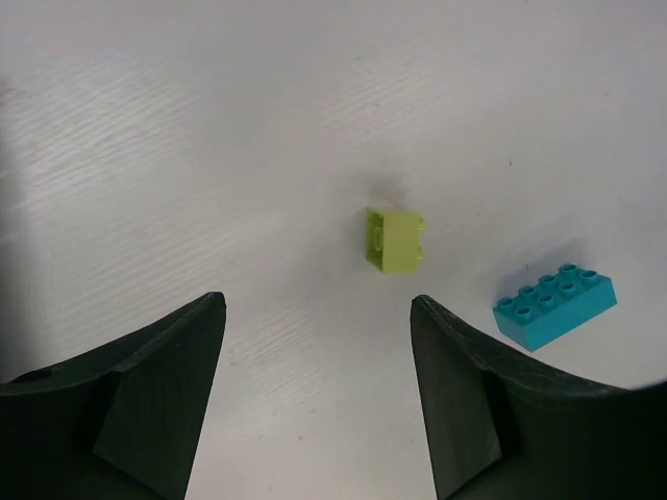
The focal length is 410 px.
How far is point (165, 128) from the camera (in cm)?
20.0
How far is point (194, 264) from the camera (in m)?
0.217
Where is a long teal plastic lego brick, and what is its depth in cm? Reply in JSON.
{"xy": [556, 303], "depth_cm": 24.1}
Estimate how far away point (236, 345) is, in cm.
23.2
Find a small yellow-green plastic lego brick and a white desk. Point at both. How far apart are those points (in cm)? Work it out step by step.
Small yellow-green plastic lego brick: pixel (396, 241), depth ≈ 20.7 cm
White desk: pixel (208, 125), depth ≈ 20.4 cm
Gap in the image plane ≈ 11.1 cm
Depth gap = 20.7 - 20.4 = 0.3 cm
Total distance = sqrt(gap in the image plane^2 + depth gap^2) = sqrt(11.1^2 + 0.3^2) = 11.1 cm
